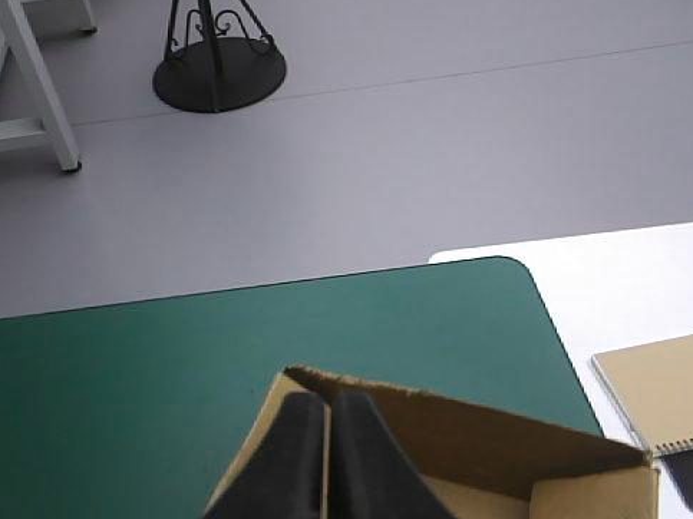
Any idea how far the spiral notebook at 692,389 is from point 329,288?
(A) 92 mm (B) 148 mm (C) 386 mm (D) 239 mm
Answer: C
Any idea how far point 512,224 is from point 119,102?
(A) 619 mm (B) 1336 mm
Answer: B
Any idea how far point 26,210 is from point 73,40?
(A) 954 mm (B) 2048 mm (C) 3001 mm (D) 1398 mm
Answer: A
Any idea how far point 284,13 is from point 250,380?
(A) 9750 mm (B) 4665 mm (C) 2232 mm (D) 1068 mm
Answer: C
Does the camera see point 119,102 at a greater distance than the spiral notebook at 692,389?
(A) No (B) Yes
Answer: B
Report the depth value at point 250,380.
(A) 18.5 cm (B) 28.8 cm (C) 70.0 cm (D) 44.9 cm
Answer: C
